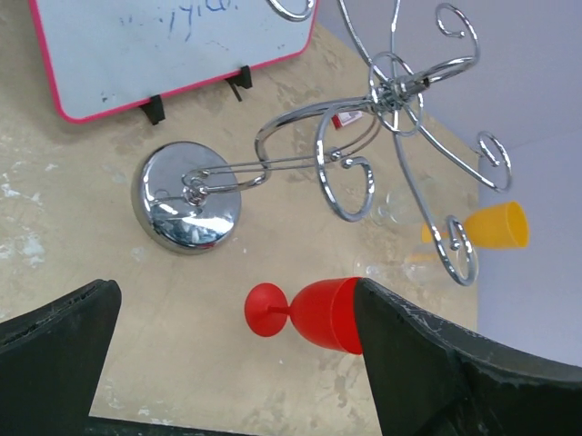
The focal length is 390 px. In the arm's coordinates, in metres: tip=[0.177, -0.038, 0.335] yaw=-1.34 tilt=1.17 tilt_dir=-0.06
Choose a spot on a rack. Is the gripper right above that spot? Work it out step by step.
Rack: pixel (183, 177)
Going straight down, the gripper lands at: (73, 307)
Error right in the picture ~ 0.107 m
Error up in the picture ~ 0.163 m
Picture right, in the arm's axes = (cos(yaw), sin(yaw)) = (cos(-1.34), sin(-1.34)) = (0.229, -0.973)
Picture up, in the arm's axes = (-sin(yaw), cos(yaw)) = (0.973, 0.229)
Move = error right * picture right + error up * picture up = 0.107 * (0.229, -0.973) + 0.163 * (0.973, 0.229) = (0.183, -0.067) m
New position = tip + move = (0.177, -0.038) + (0.183, -0.067) = (0.360, -0.105) m
Distance to move = sqrt(0.183**2 + (-0.067)**2) = 0.195 m
Lined up (within 0.02 m)? 0.195 >= 0.02, so no
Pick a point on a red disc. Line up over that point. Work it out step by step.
Red disc: pixel (266, 297)
Going straight down, the gripper lands at: (73, 307)
Error right in the picture ~ 0.251 m
Error up in the picture ~ 0.021 m
Picture right, in the arm's axes = (cos(yaw), sin(yaw)) = (cos(-1.34), sin(-1.34)) = (0.229, -0.973)
Picture up, in the arm's axes = (-sin(yaw), cos(yaw)) = (0.973, 0.229)
Move = error right * picture right + error up * picture up = 0.251 * (0.229, -0.973) + 0.021 * (0.973, 0.229) = (0.078, -0.239) m
New position = tip + move = (0.177, -0.038) + (0.078, -0.239) = (0.255, -0.277) m
Distance to move = sqrt(0.078**2 + (-0.239)**2) = 0.251 m
Lined up before the move (within 0.02 m)? 0.251 >= 0.02, so no
